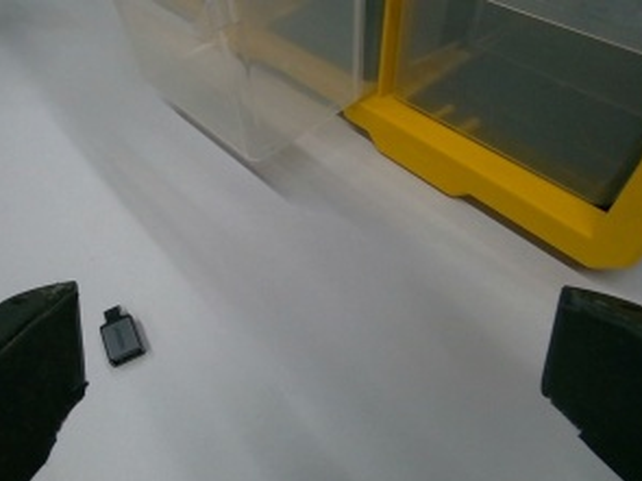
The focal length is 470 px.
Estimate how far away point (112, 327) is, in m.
0.200
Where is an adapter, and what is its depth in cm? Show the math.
Pixel: (122, 336)
Opposite edges: (103, 341), (139, 326)
Size in the image = √((139 - 103)² + (341 - 326)²) = 39 px
Physical size ≈ 1.6 cm
Distance from the camera = focal length · physical size / size in the image = 470 · 1.6 / 39 = 19.3 cm
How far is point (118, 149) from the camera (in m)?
0.283
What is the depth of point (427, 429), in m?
0.164
